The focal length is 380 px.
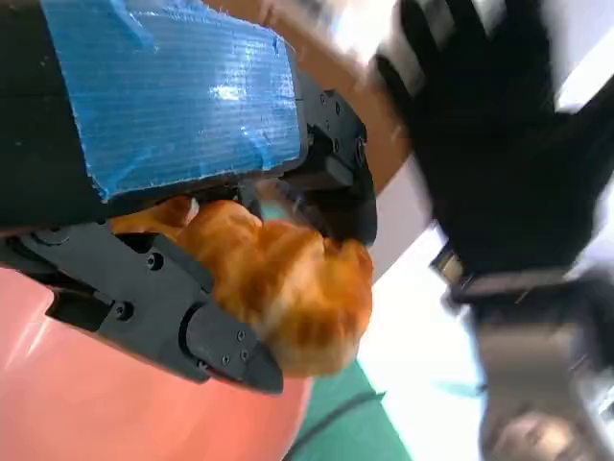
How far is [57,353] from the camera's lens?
22.8 cm

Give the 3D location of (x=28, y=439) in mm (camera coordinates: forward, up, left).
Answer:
(192, -106, 142)

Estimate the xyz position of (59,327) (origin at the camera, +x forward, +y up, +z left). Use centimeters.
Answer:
(23.8, -6.1, 15.8)

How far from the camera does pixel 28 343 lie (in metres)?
0.222

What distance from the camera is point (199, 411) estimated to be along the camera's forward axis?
24.7 centimetres

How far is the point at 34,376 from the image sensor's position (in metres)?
0.213

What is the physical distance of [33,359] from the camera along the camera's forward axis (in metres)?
0.219

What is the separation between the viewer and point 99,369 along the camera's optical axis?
235 mm

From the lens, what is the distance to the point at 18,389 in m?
0.205

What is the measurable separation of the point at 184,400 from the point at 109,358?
2.21 inches

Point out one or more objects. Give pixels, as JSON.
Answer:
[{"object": "bread", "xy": [289, 299]}]

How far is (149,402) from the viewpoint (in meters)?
0.237
